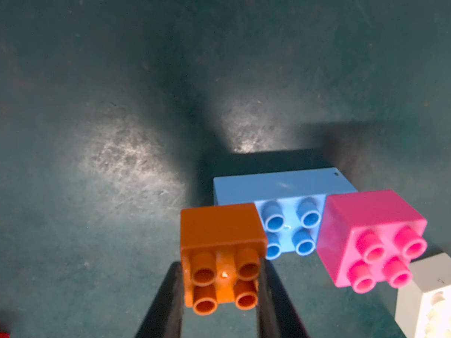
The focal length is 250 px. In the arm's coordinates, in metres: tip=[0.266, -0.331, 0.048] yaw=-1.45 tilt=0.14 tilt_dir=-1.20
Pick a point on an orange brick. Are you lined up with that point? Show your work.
Orange brick: pixel (222, 239)
Spot straight below the gripper: (219, 282)
Gap right in the image: about 0.001 m
Gap up in the image: about 0.023 m
Image right, in the arm's axes = (cos(yaw), sin(yaw)) = (cos(-1.45), sin(-1.45)) = (0.121, -0.993)
Image up, in the arm's axes = (-sin(yaw), cos(yaw)) = (0.993, 0.121)
Move = gap right * image right + gap up * image up = 0.001 * (0.121, -0.993) + 0.023 * (0.993, 0.121) = (0.023, 0.002) m
Goal = tip + move = (0.266, -0.331) + (0.023, 0.002) = (0.289, -0.329) m
Distance to move = sqrt(0.023^2 + 0.002^2) = 0.023 m
Lined up (within 0.02 m)? 0.023 >= 0.02, so no
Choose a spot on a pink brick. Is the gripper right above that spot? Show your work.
Pink brick: pixel (371, 241)
Spot straight below the gripper: (219, 282)
Gap right in the image: about 0.055 m
Gap up in the image: about 0.015 m
Image right, in the arm's axes = (cos(yaw), sin(yaw)) = (cos(-1.45), sin(-1.45)) = (0.121, -0.993)
Image up, in the arm's axes = (-sin(yaw), cos(yaw)) = (0.993, 0.121)
Move = gap right * image right + gap up * image up = 0.055 * (0.121, -0.993) + 0.015 * (0.993, 0.121) = (0.022, -0.053) m
Goal = tip + move = (0.266, -0.331) + (0.022, -0.053) = (0.288, -0.384) m
Distance to move = sqrt(0.022^2 + (-0.053)^2) = 0.057 m
Lined up (within 0.02 m)? 0.057 >= 0.02, so no
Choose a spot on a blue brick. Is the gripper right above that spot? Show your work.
Blue brick: pixel (287, 196)
Spot straight below the gripper: (219, 282)
Gap right in the image: about 0.032 m
Gap up in the image: about 0.020 m
Image right, in the arm's axes = (cos(yaw), sin(yaw)) = (cos(-1.45), sin(-1.45)) = (0.121, -0.993)
Image up, in the arm's axes = (-sin(yaw), cos(yaw)) = (0.993, 0.121)
Move = gap right * image right + gap up * image up = 0.032 * (0.121, -0.993) + 0.020 * (0.993, 0.121) = (0.024, -0.029) m
Goal = tip + move = (0.266, -0.331) + (0.024, -0.029) = (0.290, -0.360) m
Distance to move = sqrt(0.024^2 + (-0.029)^2) = 0.038 m
Lined up (within 0.02 m)? 0.038 >= 0.02, so no
